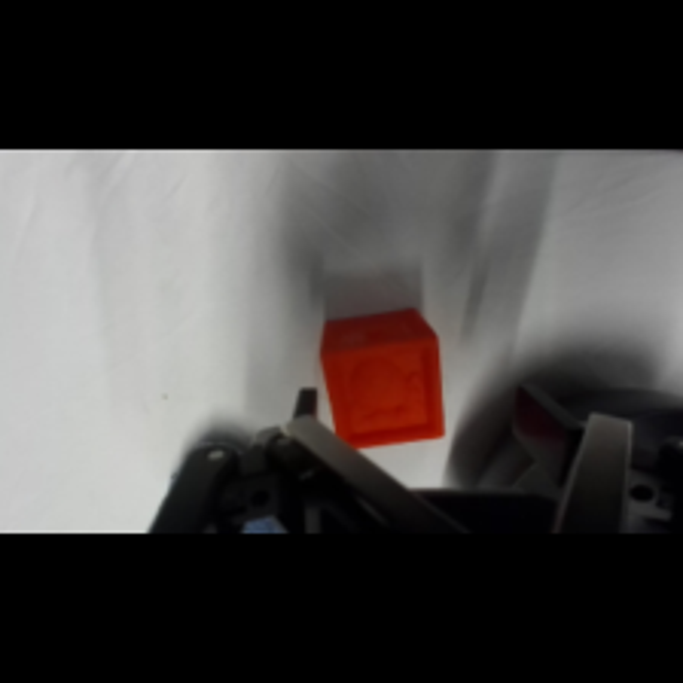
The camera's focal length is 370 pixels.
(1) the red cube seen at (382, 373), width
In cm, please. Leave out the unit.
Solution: 5.3
